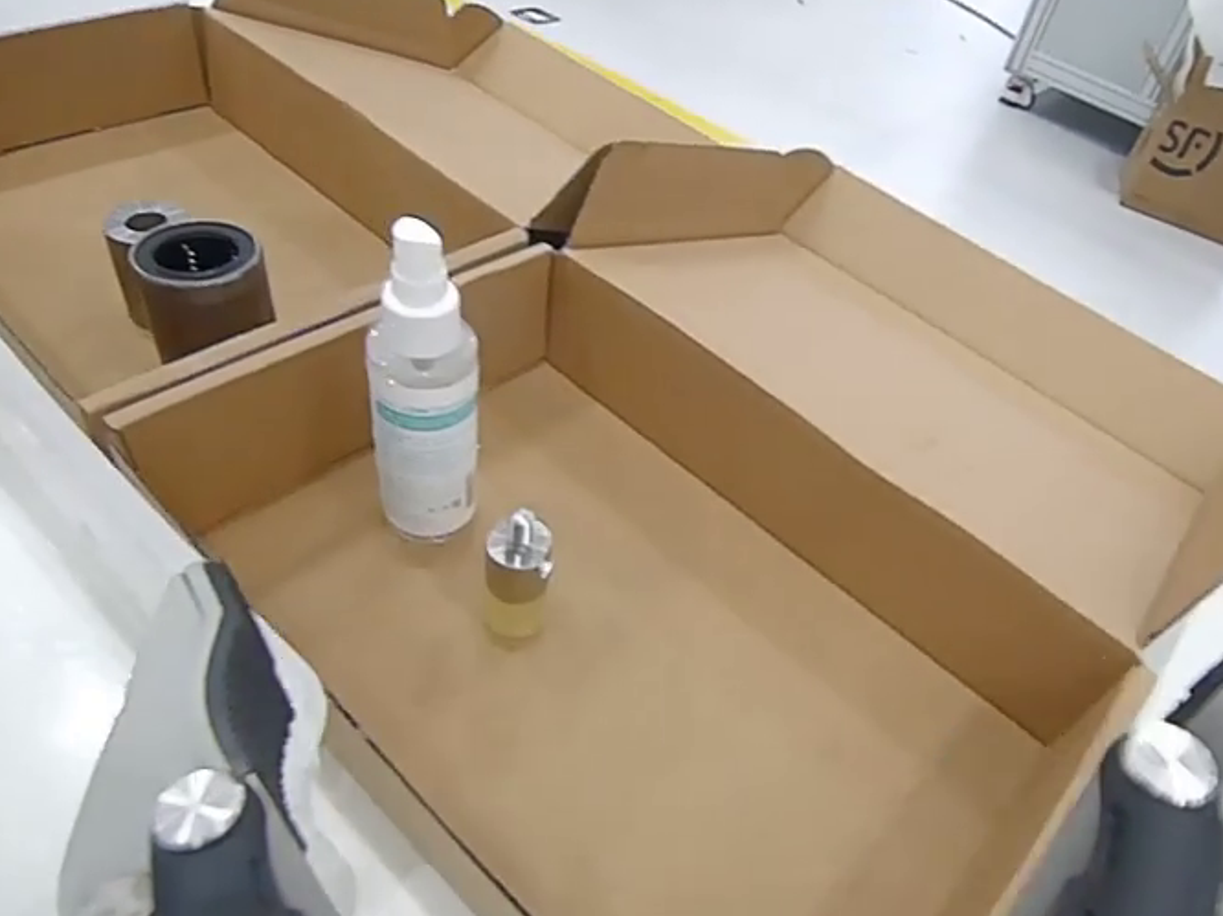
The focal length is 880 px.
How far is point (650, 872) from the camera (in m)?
0.298
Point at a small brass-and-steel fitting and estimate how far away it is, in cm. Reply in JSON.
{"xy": [518, 588], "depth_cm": 32.9}
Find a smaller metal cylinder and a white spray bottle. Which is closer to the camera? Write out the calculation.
Smaller metal cylinder: pixel (131, 232), depth ≈ 39.8 cm
White spray bottle: pixel (423, 401), depth ≈ 31.7 cm
Comparison: 31.7 < 39.8
Closer: white spray bottle
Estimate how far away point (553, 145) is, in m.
0.627
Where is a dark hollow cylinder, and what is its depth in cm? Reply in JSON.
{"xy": [202, 294], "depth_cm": 35.7}
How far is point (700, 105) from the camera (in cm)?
215.0
